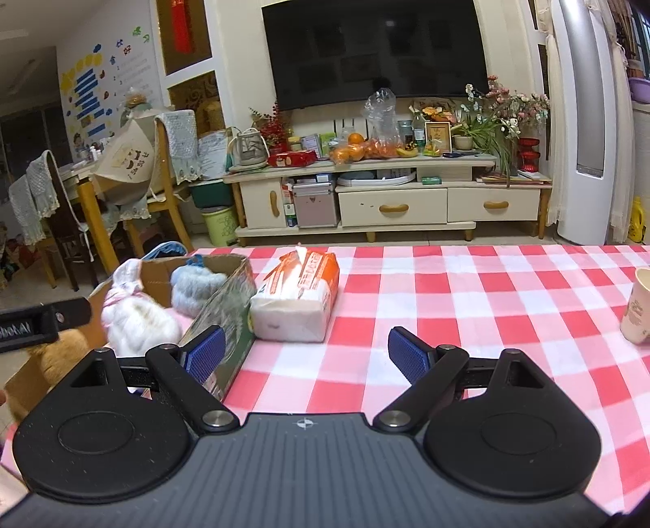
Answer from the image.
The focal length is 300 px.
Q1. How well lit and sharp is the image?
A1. Brightly lit and mostly sharp

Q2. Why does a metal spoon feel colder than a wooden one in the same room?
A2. Metal conducts heat away from your hand faster than wood does.

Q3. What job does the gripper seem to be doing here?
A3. Possibly sorting or packing tabletop items

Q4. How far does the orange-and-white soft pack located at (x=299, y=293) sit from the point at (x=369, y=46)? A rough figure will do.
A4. 144 centimetres

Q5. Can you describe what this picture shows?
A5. A black two-fingered gripper faces a table with a red-and-white checkered cloth, a box of soft toys and an orange-and-white pack, with a TV and a cluttered cabinet in a living room behind.

